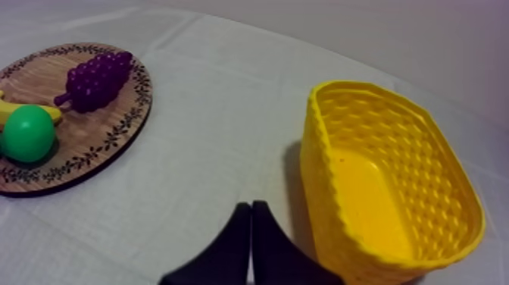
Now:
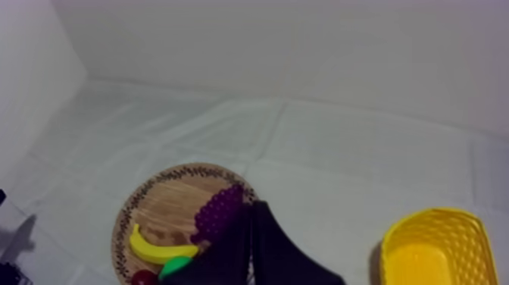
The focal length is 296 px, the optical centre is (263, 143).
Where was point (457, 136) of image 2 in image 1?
[381, 77]
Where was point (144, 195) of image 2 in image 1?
[21, 67]
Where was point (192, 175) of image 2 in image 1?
[79, 52]
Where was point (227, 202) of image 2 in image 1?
[111, 62]
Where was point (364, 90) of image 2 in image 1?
[286, 13]
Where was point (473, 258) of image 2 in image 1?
[422, 162]
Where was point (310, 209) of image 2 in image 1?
[209, 96]
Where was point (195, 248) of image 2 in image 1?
[57, 111]
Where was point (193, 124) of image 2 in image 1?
[96, 18]
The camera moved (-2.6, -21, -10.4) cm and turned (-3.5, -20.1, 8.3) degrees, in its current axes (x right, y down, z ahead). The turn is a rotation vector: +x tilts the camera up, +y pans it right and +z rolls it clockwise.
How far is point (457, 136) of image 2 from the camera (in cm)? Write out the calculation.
In image 1: (381, 77)
Lens distortion: too large to triangulate
Estimated depth ≈ 56.9 cm
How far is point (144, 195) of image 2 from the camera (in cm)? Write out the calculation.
In image 1: (21, 67)
Lens distortion: too large to triangulate
Estimated depth ≈ 57.2 cm
